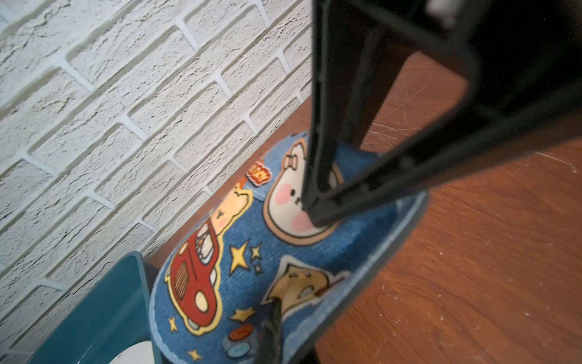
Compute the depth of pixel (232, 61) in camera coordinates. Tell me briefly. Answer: Estimated at 40.5 centimetres.
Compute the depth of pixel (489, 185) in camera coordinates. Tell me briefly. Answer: Estimated at 21.3 centimetres.
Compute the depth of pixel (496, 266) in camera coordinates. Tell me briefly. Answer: Estimated at 17.7 centimetres.
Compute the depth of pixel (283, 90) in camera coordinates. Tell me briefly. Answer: Estimated at 48.2 centimetres.
